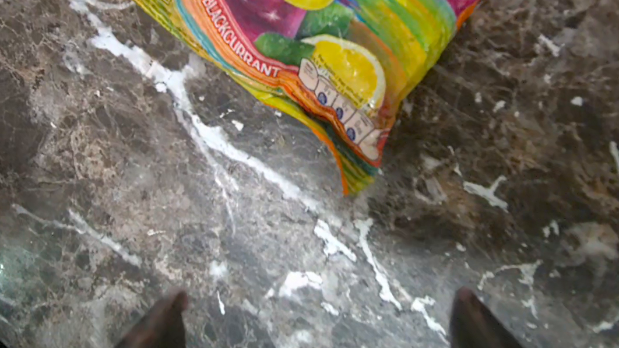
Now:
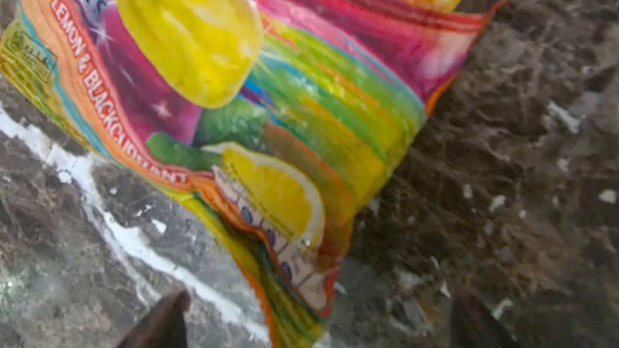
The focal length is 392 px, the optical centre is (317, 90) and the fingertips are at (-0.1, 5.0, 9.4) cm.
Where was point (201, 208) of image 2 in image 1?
[282, 101]
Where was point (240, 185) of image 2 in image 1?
[324, 69]
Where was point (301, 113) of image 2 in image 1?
[376, 14]
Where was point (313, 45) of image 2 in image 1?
out of view
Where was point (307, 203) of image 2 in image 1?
[375, 76]
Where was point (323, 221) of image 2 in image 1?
[384, 90]
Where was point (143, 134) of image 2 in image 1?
[252, 36]
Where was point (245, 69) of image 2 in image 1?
out of view
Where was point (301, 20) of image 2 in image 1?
out of view
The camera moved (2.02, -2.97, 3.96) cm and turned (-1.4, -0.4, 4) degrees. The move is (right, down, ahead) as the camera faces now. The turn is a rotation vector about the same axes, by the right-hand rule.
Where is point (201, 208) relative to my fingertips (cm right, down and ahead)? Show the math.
In image 1: (282, 101)
Lens distortion: small
Corrected for the turn = (282, 101) rotated by (1.4, 0.4, -4) degrees = (285, 94)
Parallax in y = 94 - 208 = -114 px
Pixels from centre = 94 - 90 = 4 px
Depth = (focal length · move down - pixels from centre · move ahead) / parallax = (392 · (-2.97) - 4 · 3.96) / (-114) = (-1164.24 - 15.84) / (-114) = -1180.08 / (-114) = 10.4 cm
Right of the camera = (x - centre x) · depth / focal length = (201 - 317) · 10.4 / 392 = -3.1 cm
Down from the camera = (y - centre y) · depth / focal length = (208 - 90) · 10.4 / 392 = 3.1 cm
From the fingertips = (right, down, depth) - fingertips = (-3.1, 3.1, 10.4) - (-0.1, 5.0, 9.4) = (-3.0, -1.9, 1.0) cm
Between the fingers? no
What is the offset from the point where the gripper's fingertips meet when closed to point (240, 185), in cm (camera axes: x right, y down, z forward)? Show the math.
In image 1: (324, 69)
Lens distortion: small
Corrected for the turn = (324, 69) rotated by (1.4, 0.4, -4) degrees = (325, 59)
Parallax in y = 59 - 185 = -126 px
Pixels from centre = 59 - 90 = -31 px
Depth = (focal length · move down - pixels from centre · move ahead) / parallax = (392 · (-2.97) - (-31) · 3.96) / (-126) = (-1164.24 - (-122.76)) / (-126) = -1041.48 / (-126) = 8.3 cm
Right of the camera = (x - centre x) · depth / focal length = (240 - 317) · 8.3 / 392 = -1.6 cm
Down from the camera = (y - centre y) · depth / focal length = (185 - 90) · 8.3 / 392 = 2.0 cm
From the fingertips = (right, down, depth) - fingertips = (-1.6, 2.0, 8.3) - (-0.1, 5.0, 9.4) = (-1.5, -3.0, -1.1) cm
Between the fingers? no
